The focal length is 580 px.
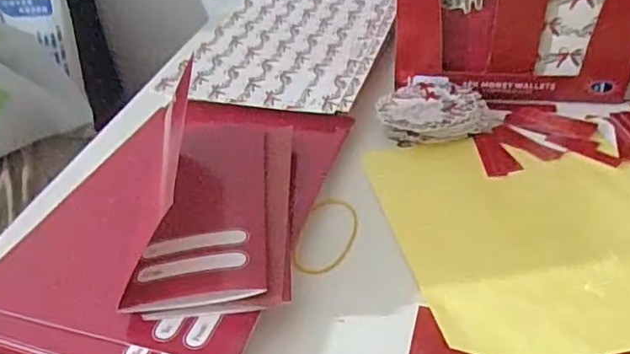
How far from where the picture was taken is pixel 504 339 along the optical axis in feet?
1.057

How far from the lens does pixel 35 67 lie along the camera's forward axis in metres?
0.750

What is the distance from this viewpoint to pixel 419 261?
14.81 inches

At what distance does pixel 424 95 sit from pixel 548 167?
0.120 m

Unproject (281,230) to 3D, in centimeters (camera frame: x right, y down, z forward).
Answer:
(-2.1, 3.4, 36.4)

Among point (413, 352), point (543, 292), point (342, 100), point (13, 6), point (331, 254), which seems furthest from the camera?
point (13, 6)

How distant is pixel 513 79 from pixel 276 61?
0.220 meters

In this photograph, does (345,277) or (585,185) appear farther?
(585,185)

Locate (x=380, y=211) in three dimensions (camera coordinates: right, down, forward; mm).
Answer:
(47, 25, 416)

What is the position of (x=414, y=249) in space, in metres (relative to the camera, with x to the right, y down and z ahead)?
(0.066, 0.048, 0.385)

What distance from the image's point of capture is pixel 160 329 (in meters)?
0.324

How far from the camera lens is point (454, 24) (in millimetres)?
503

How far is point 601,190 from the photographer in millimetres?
418

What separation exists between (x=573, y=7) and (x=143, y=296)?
0.399 m

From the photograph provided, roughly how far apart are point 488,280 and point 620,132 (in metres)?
0.208

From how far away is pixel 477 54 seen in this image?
1.698ft

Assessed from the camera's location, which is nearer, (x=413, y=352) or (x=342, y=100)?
(x=413, y=352)

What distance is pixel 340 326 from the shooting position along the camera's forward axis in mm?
341

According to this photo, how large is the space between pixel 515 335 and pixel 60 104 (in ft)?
2.109

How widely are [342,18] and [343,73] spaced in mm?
129

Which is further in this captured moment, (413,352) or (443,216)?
(443,216)

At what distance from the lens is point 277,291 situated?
0.333 m

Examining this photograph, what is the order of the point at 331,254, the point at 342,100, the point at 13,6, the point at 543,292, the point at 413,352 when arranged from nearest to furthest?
the point at 413,352 → the point at 543,292 → the point at 331,254 → the point at 342,100 → the point at 13,6
